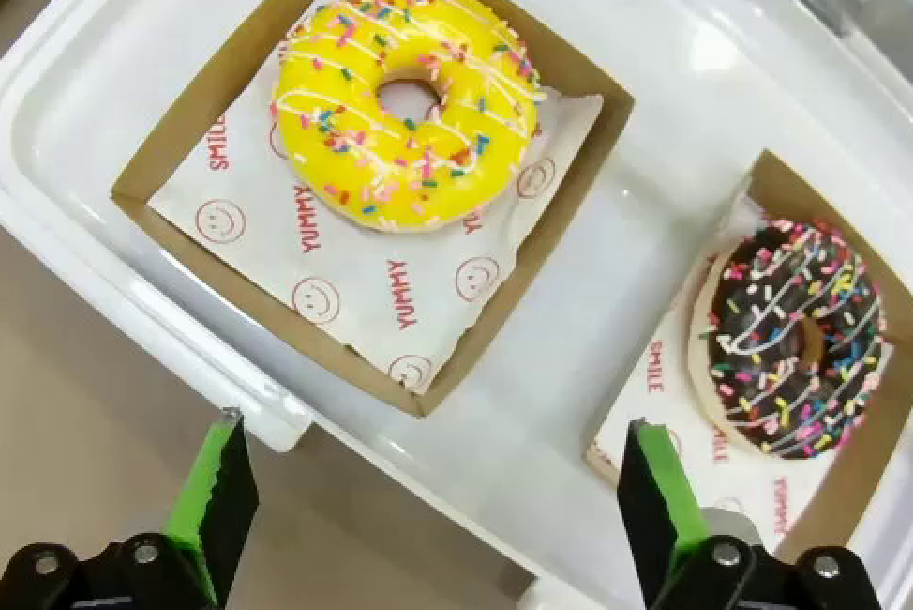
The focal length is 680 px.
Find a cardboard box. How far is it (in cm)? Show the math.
Position in the image: (563, 66)
Opposite edges: (223, 45), (536, 271)
Span in pixels = √((536 − 223)² + (271 − 45)²) = 386 px
Actual span ≈ 13.7 cm
Depth = focal length × actual span ÷ span in pixels = 680 × 13.7 ÷ 386 = 24.1 cm
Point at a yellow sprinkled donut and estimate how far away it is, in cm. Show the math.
Position in the image: (389, 173)
Opposite edges: (293, 161), (522, 46)
Span in pixels = √((522 − 293)² + (161 − 46)²) = 256 px
Actual span ≈ 9.1 cm
Depth = focal length × actual span ÷ span in pixels = 680 × 9.1 ÷ 256 = 24.2 cm
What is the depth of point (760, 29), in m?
0.282
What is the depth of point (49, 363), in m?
0.237
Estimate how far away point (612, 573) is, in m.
0.236
